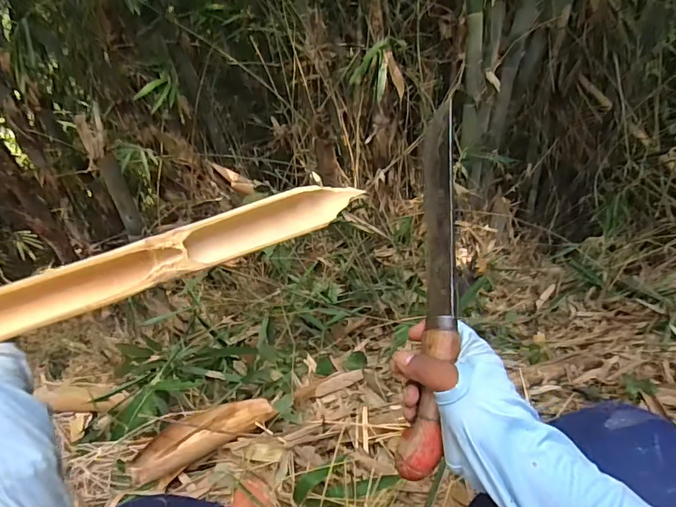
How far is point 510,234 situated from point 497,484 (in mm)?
2372

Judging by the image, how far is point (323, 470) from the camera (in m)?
0.90

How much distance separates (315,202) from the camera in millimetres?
365

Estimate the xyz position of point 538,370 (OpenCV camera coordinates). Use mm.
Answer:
(461, 270, 1050)

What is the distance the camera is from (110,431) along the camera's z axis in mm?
1339

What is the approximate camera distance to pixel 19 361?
0.996 feet

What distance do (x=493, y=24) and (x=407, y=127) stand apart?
0.62 m

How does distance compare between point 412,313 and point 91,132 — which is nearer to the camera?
point 91,132

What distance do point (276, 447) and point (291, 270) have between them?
94.9 cm

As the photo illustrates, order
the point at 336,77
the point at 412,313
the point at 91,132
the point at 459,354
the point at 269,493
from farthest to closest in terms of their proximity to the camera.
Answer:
the point at 336,77 → the point at 412,313 → the point at 91,132 → the point at 269,493 → the point at 459,354

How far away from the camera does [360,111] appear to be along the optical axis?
2.25 meters

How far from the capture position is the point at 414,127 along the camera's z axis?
2.35m

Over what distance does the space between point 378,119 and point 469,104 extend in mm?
447

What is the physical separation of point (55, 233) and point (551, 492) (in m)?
2.70

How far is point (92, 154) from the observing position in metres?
1.47

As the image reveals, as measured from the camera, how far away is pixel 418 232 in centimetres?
218.2

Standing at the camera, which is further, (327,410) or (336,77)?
(336,77)

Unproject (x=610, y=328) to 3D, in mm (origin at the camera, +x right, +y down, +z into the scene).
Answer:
(1154, 316, 1932)

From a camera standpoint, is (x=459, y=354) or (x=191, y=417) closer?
(x=459, y=354)

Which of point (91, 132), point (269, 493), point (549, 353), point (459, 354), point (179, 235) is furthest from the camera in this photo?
point (549, 353)

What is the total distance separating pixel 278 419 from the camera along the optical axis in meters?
1.17

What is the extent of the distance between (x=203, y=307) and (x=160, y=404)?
2.513 feet

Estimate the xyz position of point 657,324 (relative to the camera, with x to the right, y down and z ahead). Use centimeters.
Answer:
(117.2, 25.9, 167.0)
